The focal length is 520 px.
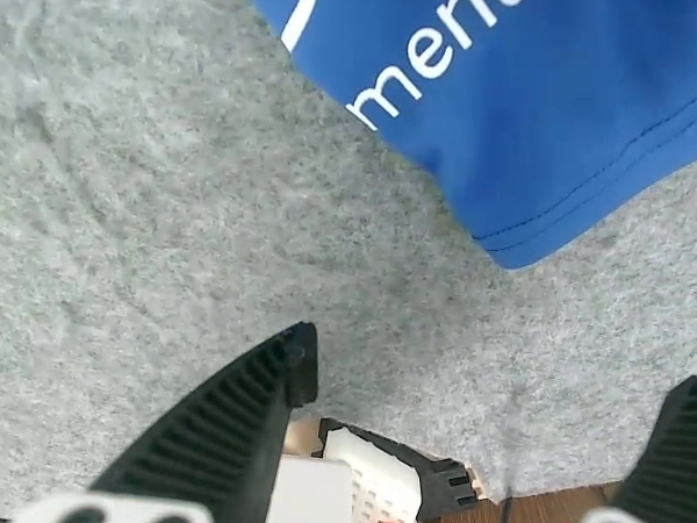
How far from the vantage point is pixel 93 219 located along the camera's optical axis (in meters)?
0.205

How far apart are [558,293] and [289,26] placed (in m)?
0.145

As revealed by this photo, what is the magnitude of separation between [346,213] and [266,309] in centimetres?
5.7

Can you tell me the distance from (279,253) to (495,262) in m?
0.083

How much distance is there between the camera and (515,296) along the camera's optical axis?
0.214 metres

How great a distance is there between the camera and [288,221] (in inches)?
7.91

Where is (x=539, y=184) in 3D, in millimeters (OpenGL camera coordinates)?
(60, 24, -162)

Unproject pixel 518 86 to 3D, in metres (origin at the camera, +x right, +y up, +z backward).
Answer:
(0.049, 0.050, -0.149)

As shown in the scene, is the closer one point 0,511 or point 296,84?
point 296,84

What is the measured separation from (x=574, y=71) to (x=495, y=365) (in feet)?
0.440

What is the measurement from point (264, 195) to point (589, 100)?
0.113 metres

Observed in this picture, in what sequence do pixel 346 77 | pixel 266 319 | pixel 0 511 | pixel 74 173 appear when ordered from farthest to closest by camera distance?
pixel 0 511
pixel 266 319
pixel 74 173
pixel 346 77

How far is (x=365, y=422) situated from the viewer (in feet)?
0.829

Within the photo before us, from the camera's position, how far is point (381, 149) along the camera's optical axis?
0.184 meters

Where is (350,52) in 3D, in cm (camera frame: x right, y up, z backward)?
(0.1, 5.9, -14.7)

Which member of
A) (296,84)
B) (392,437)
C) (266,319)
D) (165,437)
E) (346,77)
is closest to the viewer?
(165,437)

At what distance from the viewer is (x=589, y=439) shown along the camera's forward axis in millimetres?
256

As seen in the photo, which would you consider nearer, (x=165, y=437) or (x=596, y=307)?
(x=165, y=437)

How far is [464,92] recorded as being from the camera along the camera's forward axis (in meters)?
0.152

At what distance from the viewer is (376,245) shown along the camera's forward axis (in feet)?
0.672

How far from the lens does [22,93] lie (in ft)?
0.594

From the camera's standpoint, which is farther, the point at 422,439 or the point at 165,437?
the point at 422,439

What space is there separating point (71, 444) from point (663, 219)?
0.293m
